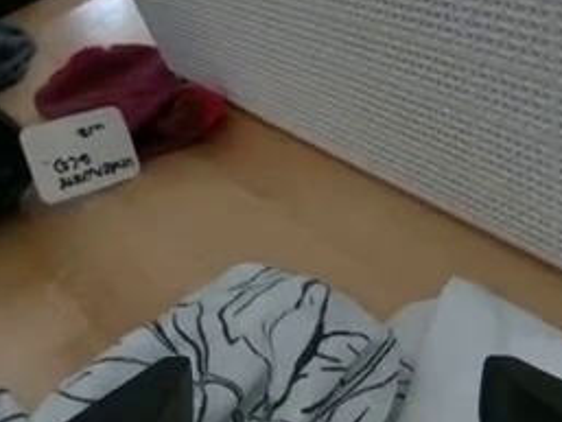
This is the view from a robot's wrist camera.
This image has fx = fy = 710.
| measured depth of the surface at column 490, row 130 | 22cm |
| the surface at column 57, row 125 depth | 34cm |
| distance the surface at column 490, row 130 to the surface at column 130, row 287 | 15cm |
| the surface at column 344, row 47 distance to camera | 26cm |
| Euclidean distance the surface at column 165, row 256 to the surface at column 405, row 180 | 10cm |
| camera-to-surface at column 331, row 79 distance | 28cm |
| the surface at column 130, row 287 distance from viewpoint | 28cm |
